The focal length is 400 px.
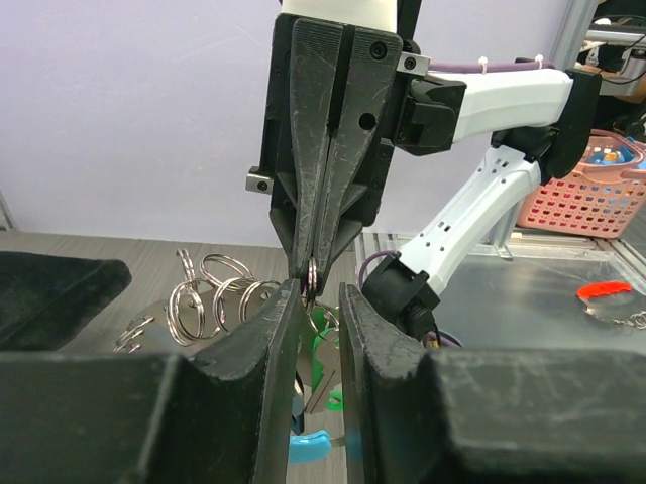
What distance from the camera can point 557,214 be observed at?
830 mm

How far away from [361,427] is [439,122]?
0.280 m

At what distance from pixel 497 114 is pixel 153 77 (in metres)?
0.549

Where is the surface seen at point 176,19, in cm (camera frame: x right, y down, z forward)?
(-22.8, -34.8, 60.7)

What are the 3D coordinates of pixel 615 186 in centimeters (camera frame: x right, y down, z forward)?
(58.0, -11.5, 77.6)

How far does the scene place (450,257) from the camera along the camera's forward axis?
0.467 m

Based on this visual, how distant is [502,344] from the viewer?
0.590 metres

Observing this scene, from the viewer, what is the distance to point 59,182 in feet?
2.489

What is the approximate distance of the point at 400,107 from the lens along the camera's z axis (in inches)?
8.31

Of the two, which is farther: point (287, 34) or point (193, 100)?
point (193, 100)

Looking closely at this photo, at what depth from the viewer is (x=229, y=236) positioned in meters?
0.797

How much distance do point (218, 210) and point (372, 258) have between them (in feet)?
1.056

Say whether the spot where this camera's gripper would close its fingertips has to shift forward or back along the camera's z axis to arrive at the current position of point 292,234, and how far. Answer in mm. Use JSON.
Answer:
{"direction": "forward", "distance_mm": 50}

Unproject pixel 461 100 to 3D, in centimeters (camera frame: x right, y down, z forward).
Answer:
(11.3, -11.7, 32.0)

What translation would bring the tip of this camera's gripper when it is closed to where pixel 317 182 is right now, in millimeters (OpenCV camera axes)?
(0, -43, 20)

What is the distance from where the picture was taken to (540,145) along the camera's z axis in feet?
1.469

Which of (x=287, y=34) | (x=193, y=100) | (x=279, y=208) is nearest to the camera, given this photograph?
(x=287, y=34)

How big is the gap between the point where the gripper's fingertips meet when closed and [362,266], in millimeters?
573

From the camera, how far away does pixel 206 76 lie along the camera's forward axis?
0.652m

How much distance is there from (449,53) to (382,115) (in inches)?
21.33

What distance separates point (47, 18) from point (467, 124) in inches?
25.86

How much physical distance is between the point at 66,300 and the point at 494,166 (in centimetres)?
51.9

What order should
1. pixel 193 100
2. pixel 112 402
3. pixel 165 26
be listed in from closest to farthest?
pixel 112 402, pixel 165 26, pixel 193 100

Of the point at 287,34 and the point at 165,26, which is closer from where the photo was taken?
the point at 287,34

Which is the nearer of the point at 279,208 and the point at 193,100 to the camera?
the point at 279,208

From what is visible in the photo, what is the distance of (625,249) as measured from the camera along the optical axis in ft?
2.714

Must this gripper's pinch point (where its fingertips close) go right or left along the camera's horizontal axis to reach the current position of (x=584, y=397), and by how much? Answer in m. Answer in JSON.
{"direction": "right", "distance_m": 0.024}
